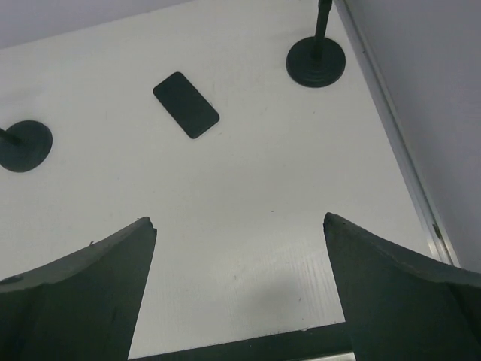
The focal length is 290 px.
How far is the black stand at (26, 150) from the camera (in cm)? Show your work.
Actual span ≈ 10.2 cm
Endpoints: (26, 120), (26, 171)
Span in pixels = 171 - 120 = 51 px
Depth = focal length * actual span / span in pixels = 290 * 10.2 / 51 = 58.0 cm
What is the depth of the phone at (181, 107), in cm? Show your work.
Actual span ≈ 6.7 cm
Endpoints: (172, 116), (199, 93)
Span in pixels = sqrt((199 - 172)^2 + (116 - 93)^2) = 35 px
Depth = focal length * actual span / span in pixels = 290 * 6.7 / 35 = 55.5 cm
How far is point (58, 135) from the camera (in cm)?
57.8
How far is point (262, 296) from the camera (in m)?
0.441
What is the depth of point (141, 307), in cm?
45.9
